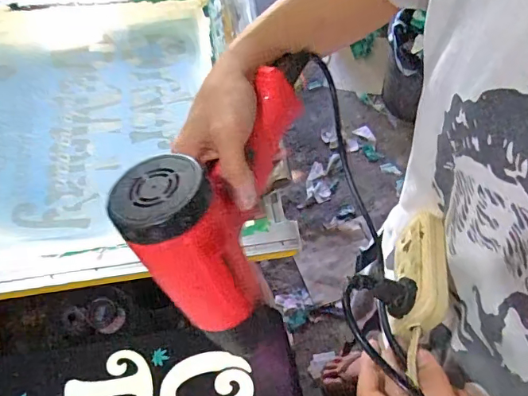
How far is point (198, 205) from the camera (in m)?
0.326
